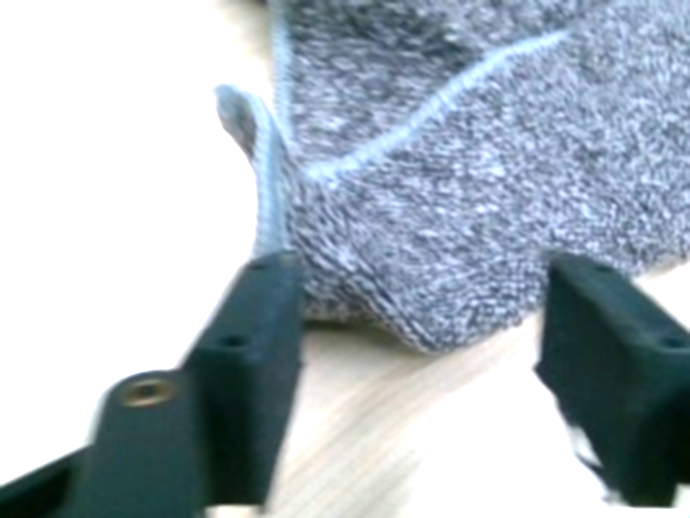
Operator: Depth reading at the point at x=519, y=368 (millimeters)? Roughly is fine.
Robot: 140 millimetres.
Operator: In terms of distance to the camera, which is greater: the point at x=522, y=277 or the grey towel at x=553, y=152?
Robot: The grey towel at x=553, y=152.
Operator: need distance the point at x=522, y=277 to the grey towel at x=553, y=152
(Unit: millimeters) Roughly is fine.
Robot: 48 millimetres.
